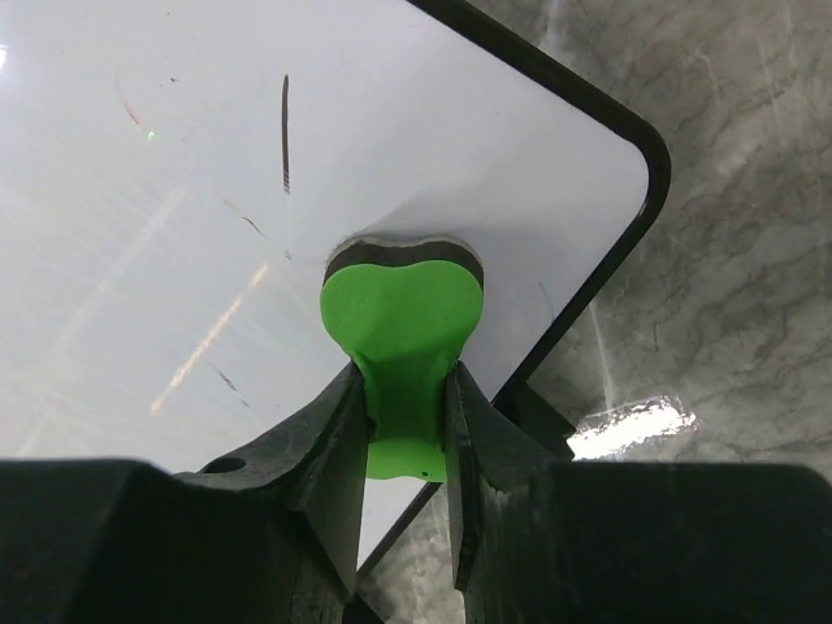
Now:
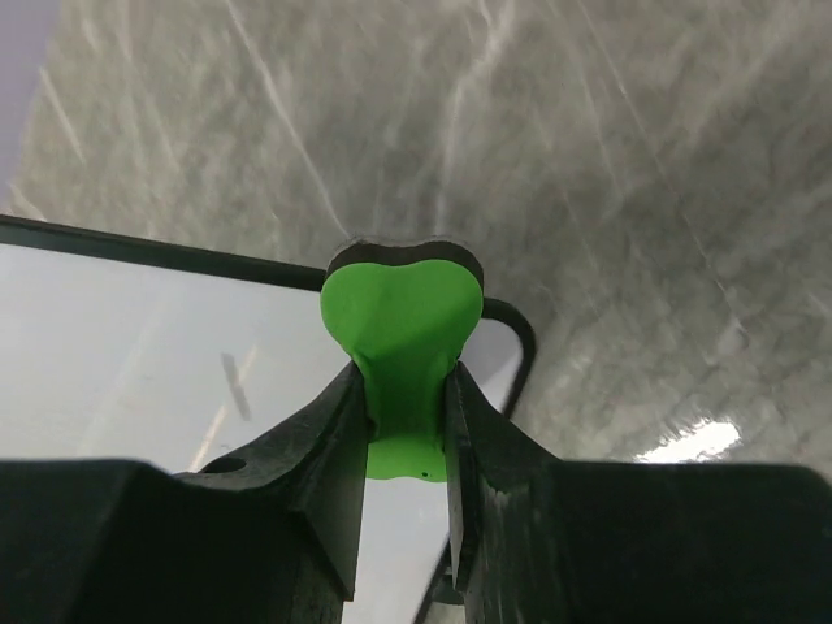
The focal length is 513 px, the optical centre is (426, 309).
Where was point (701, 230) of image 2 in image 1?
out of view
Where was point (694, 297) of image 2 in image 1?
out of view
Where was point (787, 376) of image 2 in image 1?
out of view
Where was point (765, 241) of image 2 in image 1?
out of view
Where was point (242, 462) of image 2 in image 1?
on the gripper
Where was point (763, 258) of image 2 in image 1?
out of view
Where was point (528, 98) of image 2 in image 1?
out of view
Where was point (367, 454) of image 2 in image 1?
on the gripper
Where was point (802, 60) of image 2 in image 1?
out of view
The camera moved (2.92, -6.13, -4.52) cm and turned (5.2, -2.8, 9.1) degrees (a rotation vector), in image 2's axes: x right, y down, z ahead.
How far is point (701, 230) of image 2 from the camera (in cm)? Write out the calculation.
In image 1: out of view, so can't triangulate
Depth ≈ 16.1 cm
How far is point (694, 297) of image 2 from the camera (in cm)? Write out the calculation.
In image 1: out of view, so can't triangulate
Depth ≈ 16.5 cm
